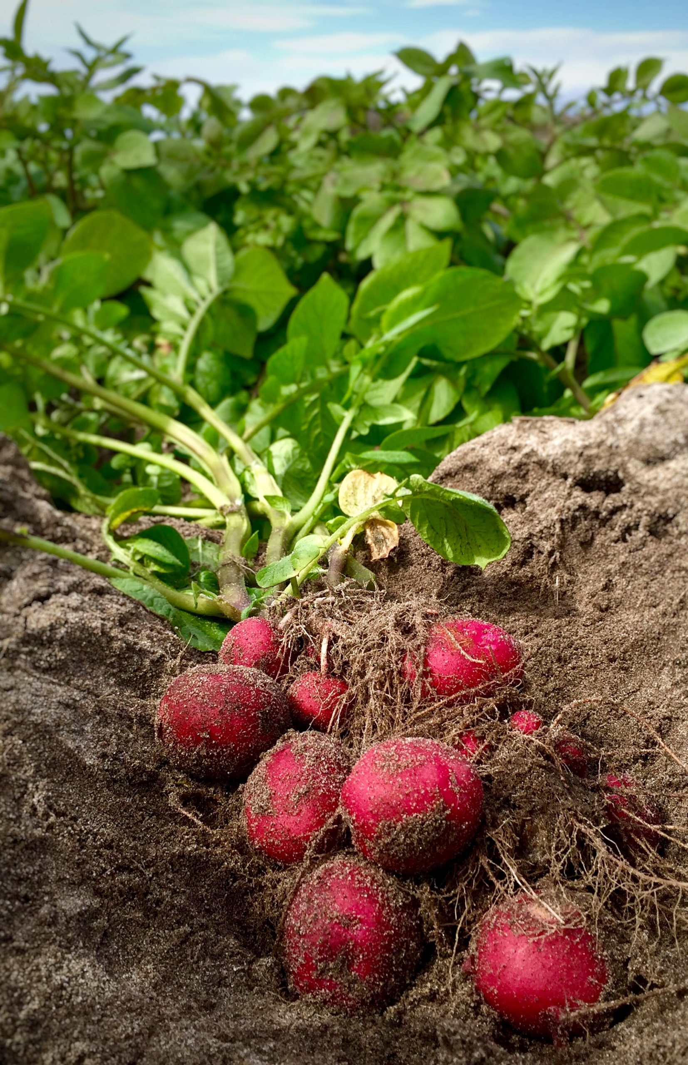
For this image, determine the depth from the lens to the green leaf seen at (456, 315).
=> ~76.8 cm.
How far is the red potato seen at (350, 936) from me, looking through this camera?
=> ~47.4 cm.
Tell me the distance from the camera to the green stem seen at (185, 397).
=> ~82.4 cm.
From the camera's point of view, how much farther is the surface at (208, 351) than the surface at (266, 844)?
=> ~45.9 cm.
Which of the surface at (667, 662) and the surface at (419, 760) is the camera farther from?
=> The surface at (667, 662).
